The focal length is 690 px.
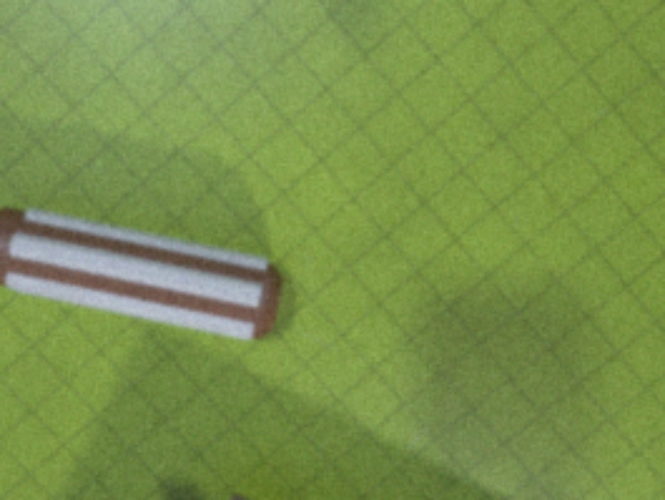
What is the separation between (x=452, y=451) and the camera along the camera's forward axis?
0.20m

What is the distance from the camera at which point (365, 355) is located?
0.629ft

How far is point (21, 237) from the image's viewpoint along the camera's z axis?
0.522ft

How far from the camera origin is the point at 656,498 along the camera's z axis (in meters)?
0.21

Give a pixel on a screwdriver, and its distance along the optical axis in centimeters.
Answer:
(58, 257), 15.9 centimeters

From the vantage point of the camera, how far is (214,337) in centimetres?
18.8

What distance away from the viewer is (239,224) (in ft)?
0.60
